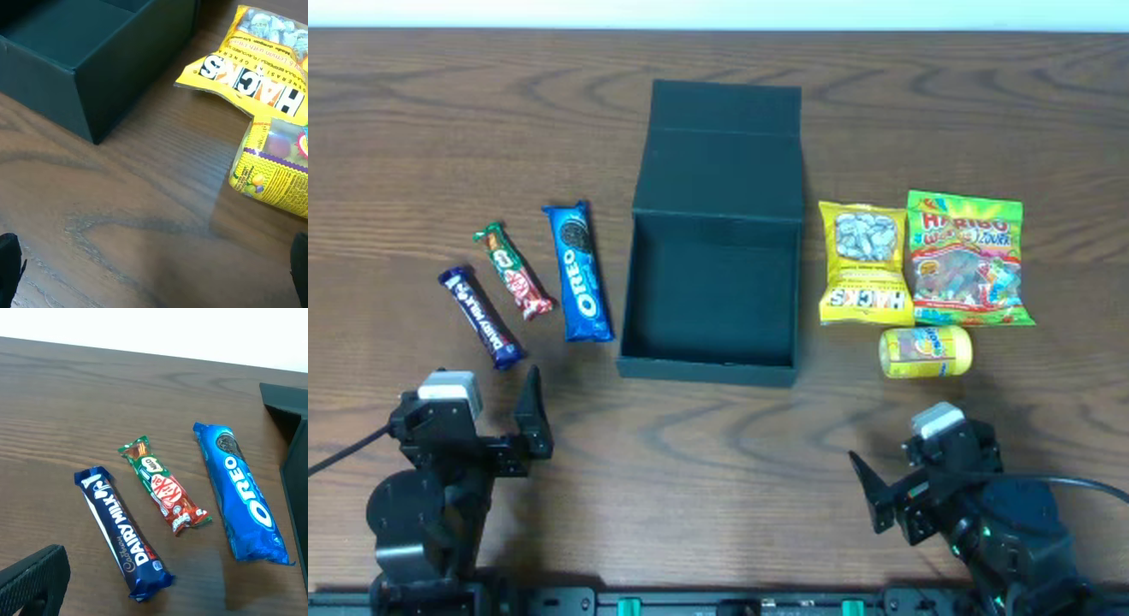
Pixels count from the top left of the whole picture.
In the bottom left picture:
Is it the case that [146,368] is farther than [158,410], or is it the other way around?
[146,368]

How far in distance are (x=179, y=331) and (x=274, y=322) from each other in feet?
0.620

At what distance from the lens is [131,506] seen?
293 millimetres

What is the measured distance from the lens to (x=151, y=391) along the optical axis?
1.542 feet

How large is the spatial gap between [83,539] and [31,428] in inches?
7.55

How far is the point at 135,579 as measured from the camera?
0.708 ft

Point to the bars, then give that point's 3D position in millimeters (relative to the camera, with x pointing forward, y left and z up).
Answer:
(142, 570), at (218, 8, -84)

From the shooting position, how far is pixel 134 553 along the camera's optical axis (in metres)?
0.226

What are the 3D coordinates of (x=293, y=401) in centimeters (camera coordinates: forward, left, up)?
(46.5, -24.7, 10.8)

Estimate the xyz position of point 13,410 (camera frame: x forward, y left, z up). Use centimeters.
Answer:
(41.5, 19.3, 7.2)

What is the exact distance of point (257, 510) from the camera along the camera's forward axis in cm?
24.1

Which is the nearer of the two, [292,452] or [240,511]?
[240,511]

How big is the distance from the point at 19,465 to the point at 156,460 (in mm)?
155

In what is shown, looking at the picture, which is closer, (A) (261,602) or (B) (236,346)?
(A) (261,602)

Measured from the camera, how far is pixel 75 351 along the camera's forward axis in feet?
1.884

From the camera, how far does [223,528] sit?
0.897 feet

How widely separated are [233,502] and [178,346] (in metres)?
0.427

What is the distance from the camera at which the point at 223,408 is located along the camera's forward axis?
44.0 centimetres
